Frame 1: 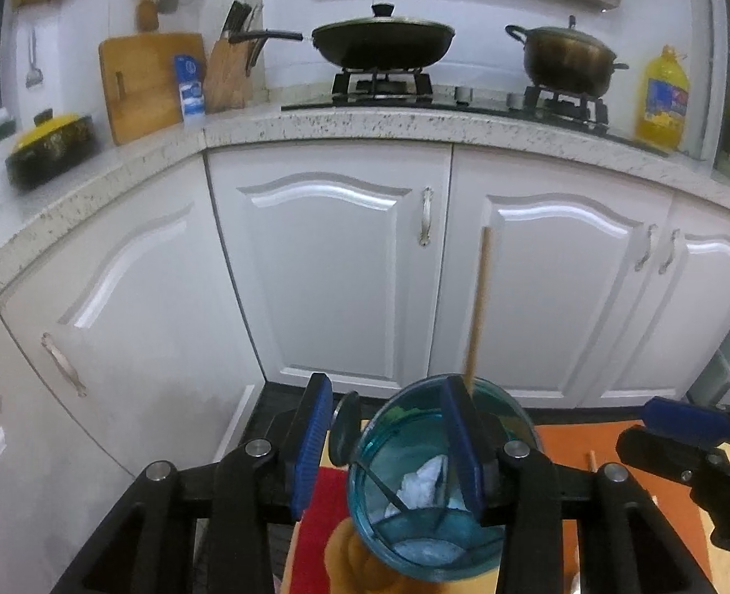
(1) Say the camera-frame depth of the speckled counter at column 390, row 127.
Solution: The distance from the camera to the speckled counter at column 390, row 127 is 0.468 m.
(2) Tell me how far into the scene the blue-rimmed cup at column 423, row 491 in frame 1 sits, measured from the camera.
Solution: Measured from the camera, the blue-rimmed cup at column 423, row 491 in frame 1 is 0.201 m away.
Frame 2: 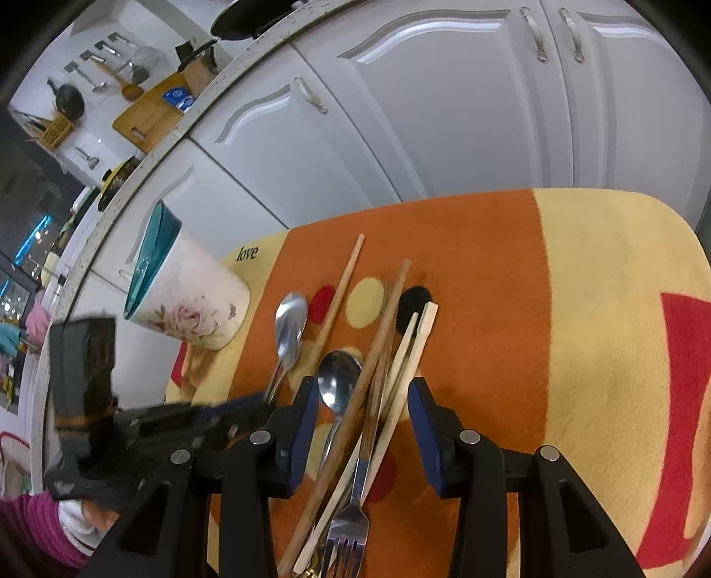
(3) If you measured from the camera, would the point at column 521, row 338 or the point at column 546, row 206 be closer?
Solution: Comparing the point at column 521, row 338 and the point at column 546, row 206, the smaller distance from the camera belongs to the point at column 521, row 338.
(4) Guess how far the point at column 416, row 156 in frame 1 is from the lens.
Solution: Along the camera's viewing axis, the point at column 416, row 156 in frame 1 is 0.508 m out.
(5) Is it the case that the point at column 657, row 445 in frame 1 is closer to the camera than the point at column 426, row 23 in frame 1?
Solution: yes
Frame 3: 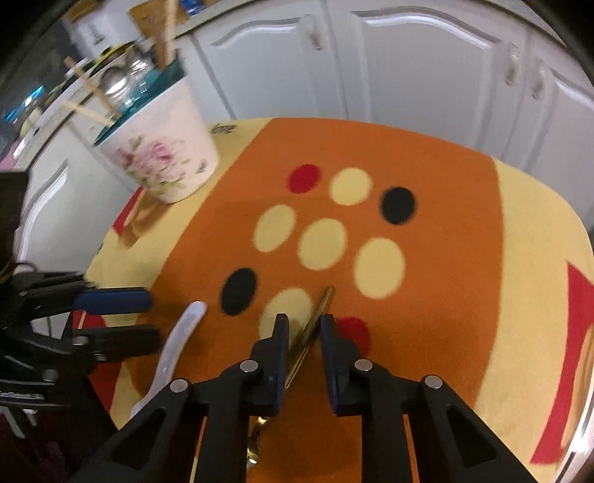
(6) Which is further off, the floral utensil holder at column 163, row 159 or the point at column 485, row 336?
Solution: Seen from the camera, of the floral utensil holder at column 163, row 159 and the point at column 485, row 336 the further one is the floral utensil holder at column 163, row 159.
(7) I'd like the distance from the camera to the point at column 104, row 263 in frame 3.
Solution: The range from the camera to the point at column 104, row 263 in frame 3 is 0.218 m.
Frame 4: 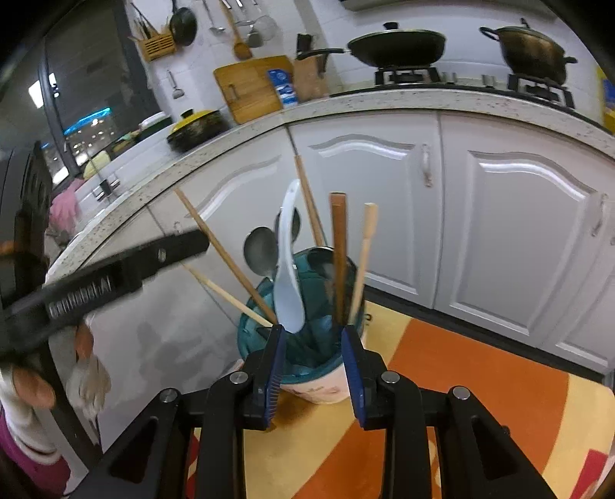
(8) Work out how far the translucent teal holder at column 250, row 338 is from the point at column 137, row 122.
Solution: The Euclidean distance from the translucent teal holder at column 250, row 338 to the point at column 137, row 122 measures 1.194 m.
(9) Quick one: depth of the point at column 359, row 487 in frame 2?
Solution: Looking through the camera, the point at column 359, row 487 in frame 2 is about 0.134 m away.
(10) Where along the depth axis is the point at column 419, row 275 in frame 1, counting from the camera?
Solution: From where the picture was taken, the point at column 419, row 275 in frame 1 is about 0.646 m away.
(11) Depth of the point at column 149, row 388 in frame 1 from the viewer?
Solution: The point at column 149, row 388 in frame 1 lies at roughly 0.474 m from the camera.
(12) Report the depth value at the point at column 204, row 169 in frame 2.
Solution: In camera coordinates, the point at column 204, row 169 in frame 2 has a depth of 0.638 m.
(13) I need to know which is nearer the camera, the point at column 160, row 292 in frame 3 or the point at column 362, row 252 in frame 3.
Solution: Between the point at column 160, row 292 in frame 3 and the point at column 362, row 252 in frame 3, the one that comes first in depth is the point at column 362, row 252 in frame 3.
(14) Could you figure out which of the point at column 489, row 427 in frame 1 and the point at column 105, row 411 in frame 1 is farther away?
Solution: Looking at the point at column 489, row 427 in frame 1 and the point at column 105, row 411 in frame 1, the one further back is the point at column 105, row 411 in frame 1.
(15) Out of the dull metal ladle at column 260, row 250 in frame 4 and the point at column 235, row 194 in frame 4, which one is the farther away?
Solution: As for the dull metal ladle at column 260, row 250 in frame 4 and the point at column 235, row 194 in frame 4, the farther away is the point at column 235, row 194 in frame 4.
